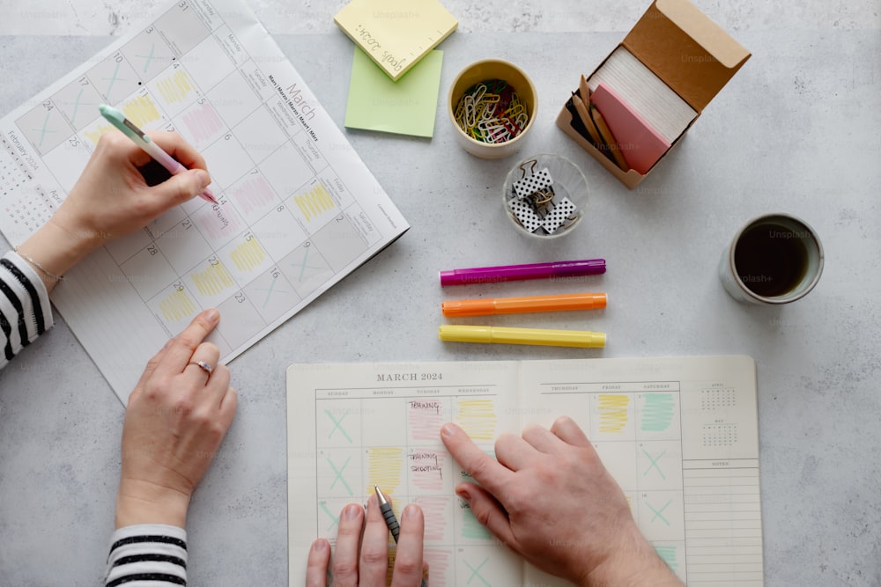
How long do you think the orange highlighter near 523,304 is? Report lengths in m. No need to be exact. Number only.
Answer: 0.14
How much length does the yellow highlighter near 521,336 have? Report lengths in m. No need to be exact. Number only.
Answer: 0.14
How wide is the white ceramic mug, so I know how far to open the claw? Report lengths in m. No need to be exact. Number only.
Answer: 0.09
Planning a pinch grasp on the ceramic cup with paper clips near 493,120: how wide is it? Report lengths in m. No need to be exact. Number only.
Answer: 0.08
